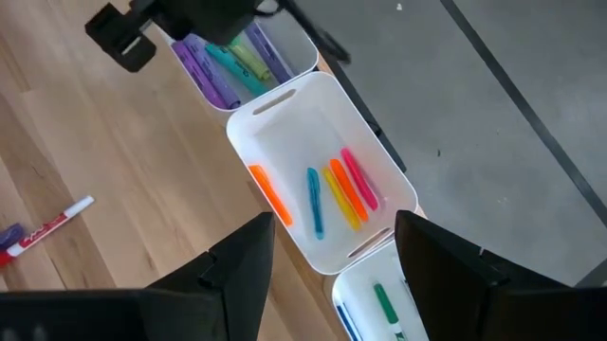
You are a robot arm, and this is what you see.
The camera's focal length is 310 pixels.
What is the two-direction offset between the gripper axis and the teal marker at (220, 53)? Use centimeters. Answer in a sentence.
Aligning the claw with the teal marker at (220, 53) in the gripper frame takes 12.4 cm left and 6.0 cm up.

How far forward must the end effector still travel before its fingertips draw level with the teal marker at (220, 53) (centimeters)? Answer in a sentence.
The approach-axis offset between the TCP and the teal marker at (220, 53) is 32.6 cm.

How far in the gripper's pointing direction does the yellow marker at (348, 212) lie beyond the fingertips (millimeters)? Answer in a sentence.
The yellow marker at (348, 212) lies ahead of the gripper tips, along the gripper axis, by 247 mm.

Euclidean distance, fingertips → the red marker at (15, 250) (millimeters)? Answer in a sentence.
The straight-line distance between the gripper tips and the red marker at (15, 250) is 387 mm.

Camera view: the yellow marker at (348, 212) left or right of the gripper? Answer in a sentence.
To center on the yellow marker at (348, 212), the arm must translate right.

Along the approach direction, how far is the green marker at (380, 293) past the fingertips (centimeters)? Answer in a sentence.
In the pointing direction, the distance still to close between the jaws and the green marker at (380, 293) is 20.0 cm.

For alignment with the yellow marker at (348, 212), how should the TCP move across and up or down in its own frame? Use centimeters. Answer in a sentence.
The alignment correction needed for the yellow marker at (348, 212) in the gripper's own frame is 4.0 cm right and 12.8 cm down.

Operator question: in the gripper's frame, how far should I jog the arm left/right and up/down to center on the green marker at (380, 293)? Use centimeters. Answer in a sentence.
The alignment correction needed for the green marker at (380, 293) in the end effector's frame is 7.7 cm right and 21.3 cm down.

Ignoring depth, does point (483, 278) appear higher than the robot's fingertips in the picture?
No.

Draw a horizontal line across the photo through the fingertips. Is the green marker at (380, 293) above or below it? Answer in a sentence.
The green marker at (380, 293) appears below the fingertips in the photo.

